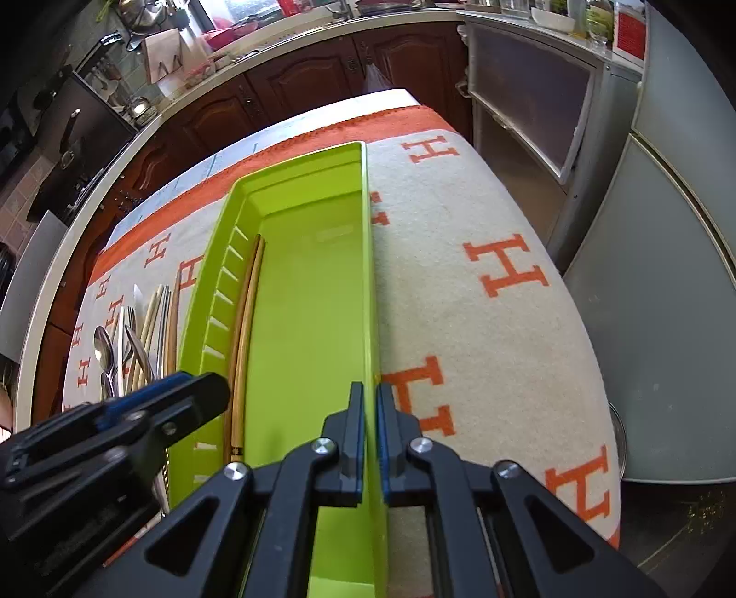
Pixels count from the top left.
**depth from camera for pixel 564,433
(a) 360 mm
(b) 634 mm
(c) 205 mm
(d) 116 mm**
(d)

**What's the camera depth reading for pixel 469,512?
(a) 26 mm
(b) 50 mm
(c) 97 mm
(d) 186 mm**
(b)

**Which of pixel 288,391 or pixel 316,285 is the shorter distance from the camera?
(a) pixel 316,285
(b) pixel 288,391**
(b)

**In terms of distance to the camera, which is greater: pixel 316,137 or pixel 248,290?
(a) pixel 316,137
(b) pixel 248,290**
(a)

